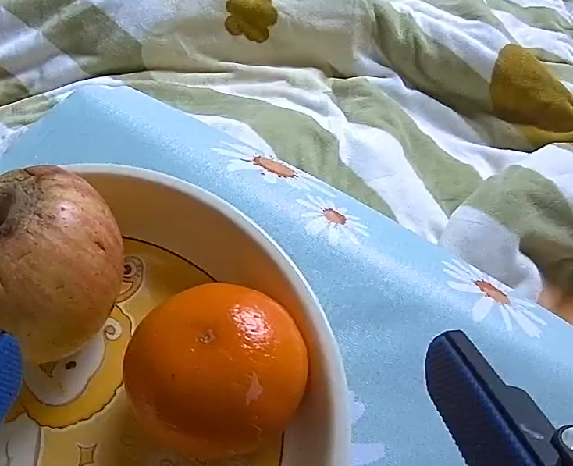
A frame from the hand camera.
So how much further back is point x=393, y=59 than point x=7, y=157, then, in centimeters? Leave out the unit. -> 30.2
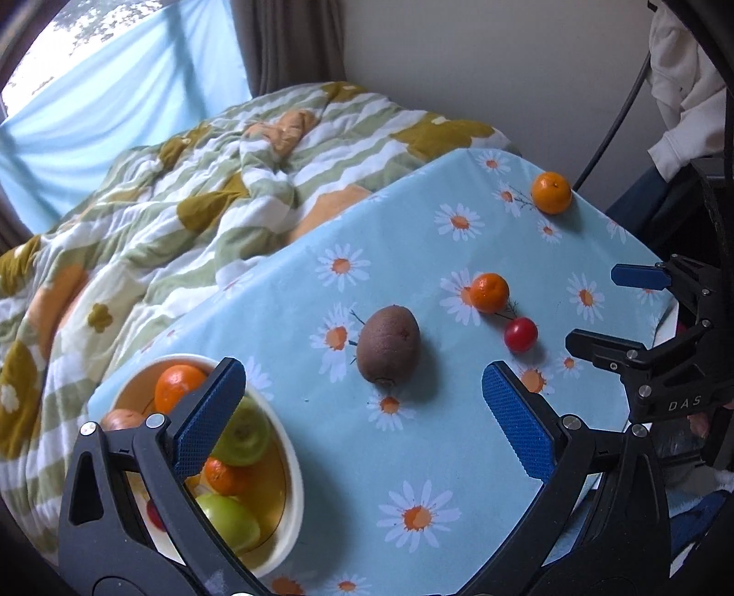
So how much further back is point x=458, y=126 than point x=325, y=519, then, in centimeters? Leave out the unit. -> 40.4
